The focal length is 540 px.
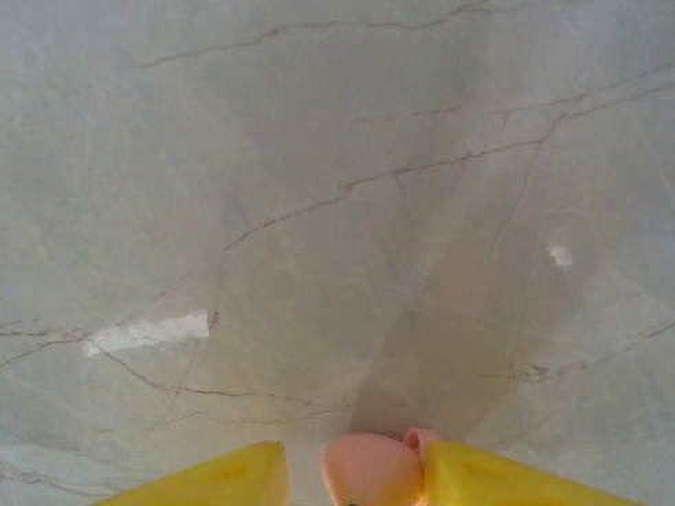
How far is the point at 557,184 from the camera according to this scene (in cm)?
7.9

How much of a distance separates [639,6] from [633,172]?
22 mm

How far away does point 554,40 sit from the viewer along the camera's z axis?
0.235 ft

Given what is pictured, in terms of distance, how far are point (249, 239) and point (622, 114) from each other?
57mm

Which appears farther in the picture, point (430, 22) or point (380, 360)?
point (380, 360)

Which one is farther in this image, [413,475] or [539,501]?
[413,475]

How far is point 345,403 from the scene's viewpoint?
0.314 feet

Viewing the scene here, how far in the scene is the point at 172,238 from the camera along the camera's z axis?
0.09 metres

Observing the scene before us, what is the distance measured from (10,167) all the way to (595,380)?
0.10 m

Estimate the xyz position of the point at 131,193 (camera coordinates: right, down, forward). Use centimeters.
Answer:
(-3.1, -0.9, 8.3)

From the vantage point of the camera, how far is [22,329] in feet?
0.31

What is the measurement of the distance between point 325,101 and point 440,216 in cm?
2.4

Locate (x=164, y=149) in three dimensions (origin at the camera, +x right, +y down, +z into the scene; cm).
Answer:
(-2.6, -1.5, 8.0)

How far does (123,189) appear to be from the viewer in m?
0.08

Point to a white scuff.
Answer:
[147, 333]

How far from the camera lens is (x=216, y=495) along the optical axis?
0.233 ft

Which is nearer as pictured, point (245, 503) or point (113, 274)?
point (245, 503)

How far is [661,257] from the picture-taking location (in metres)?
0.08
